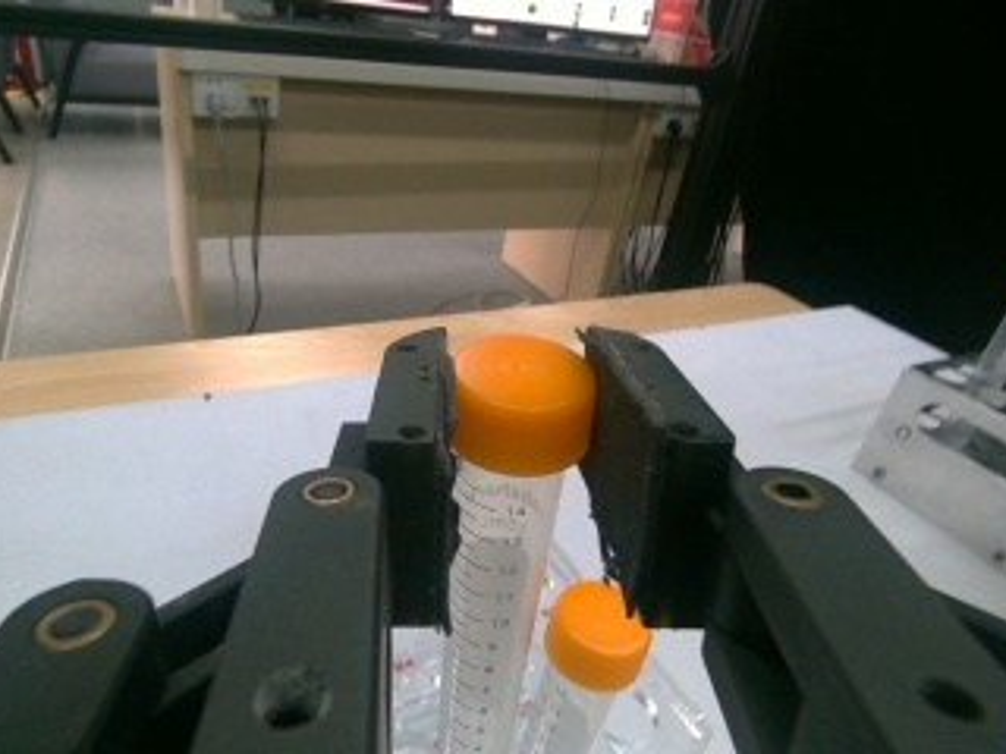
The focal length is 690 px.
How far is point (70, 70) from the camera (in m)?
3.20
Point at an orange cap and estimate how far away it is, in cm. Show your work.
Pixel: (595, 639)
Edges: (550, 617), (646, 656)
Span in the image = √((646 - 550)² + (656 - 617)²) = 104 px
Real span ≈ 2.0 cm
Distance = focal length × real span / span in the image = 690 × 2.0 / 104 = 13.3 cm
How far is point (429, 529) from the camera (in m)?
0.08
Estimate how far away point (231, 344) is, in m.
0.49
